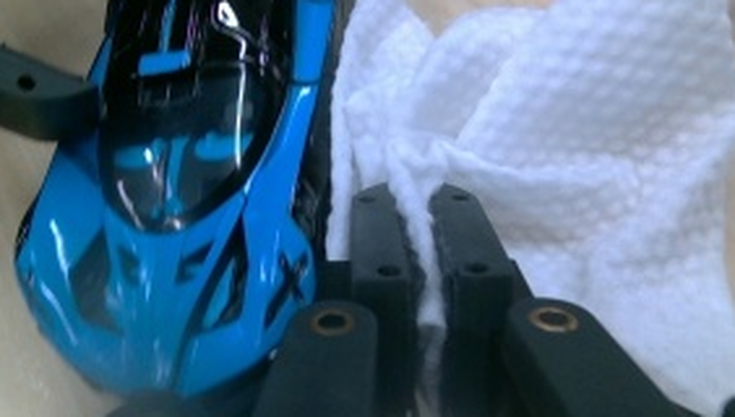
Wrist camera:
Give me the range from the camera to the white wipe near (577, 160). Report lengths in millimeters.
95
Tell me how far into the scene the point at (460, 170) sits, measured from the camera. Report lengths in millimeters.
95
From where the camera sits, does the point at (108, 27) lie nearer than the point at (660, 32)? (Y/N)
N
